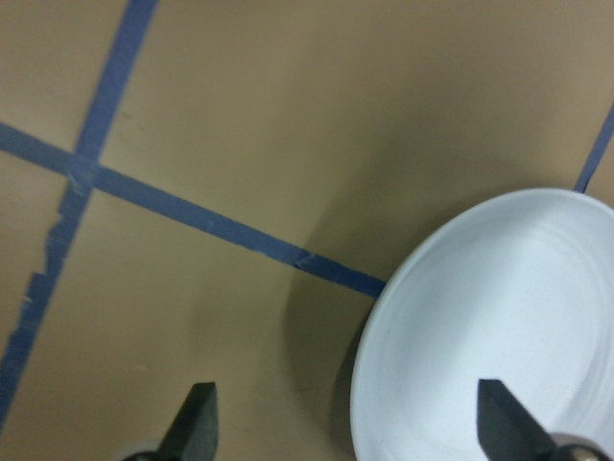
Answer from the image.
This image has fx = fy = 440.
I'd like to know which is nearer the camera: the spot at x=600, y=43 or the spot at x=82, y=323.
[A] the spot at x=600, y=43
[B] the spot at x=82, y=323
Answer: [B] the spot at x=82, y=323
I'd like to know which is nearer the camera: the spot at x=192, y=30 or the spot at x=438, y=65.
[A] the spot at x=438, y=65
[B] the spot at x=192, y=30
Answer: [B] the spot at x=192, y=30
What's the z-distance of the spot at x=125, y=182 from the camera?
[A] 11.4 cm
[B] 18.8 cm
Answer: [B] 18.8 cm
